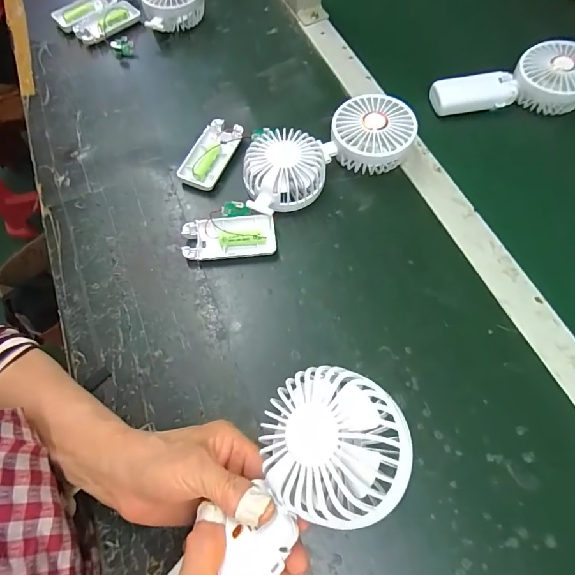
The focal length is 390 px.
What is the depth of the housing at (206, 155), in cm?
45.7
